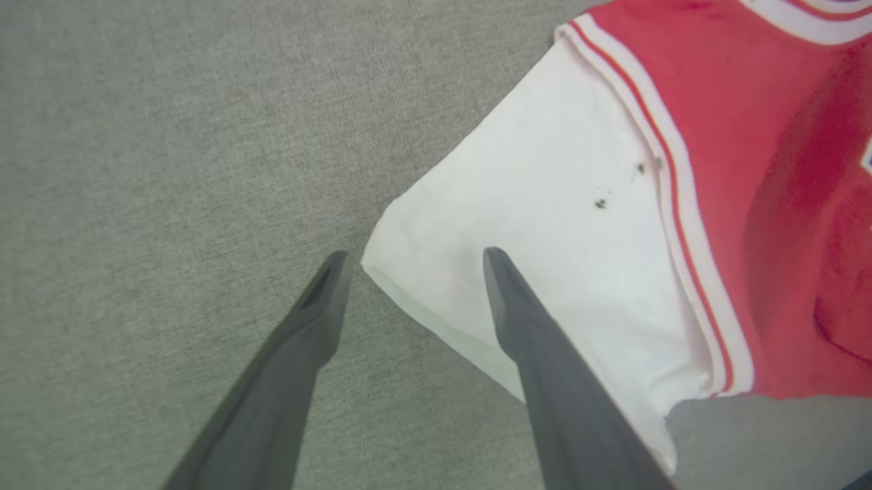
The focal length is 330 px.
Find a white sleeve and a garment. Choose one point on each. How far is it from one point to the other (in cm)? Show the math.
White sleeve: at (540, 191), depth ≈ 13.5 cm
Garment: at (661, 177), depth ≈ 13.6 cm
Offset in the image plane ≈ 5.2 cm
Depth offset = 13.6 - 13.5 = 0.1 cm
Total distance = √(offset in the image plane² + depth offset²) = √(5.2² + 0.1²) = 5.2 cm
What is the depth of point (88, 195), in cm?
12.6
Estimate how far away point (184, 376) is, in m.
0.12
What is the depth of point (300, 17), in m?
0.14
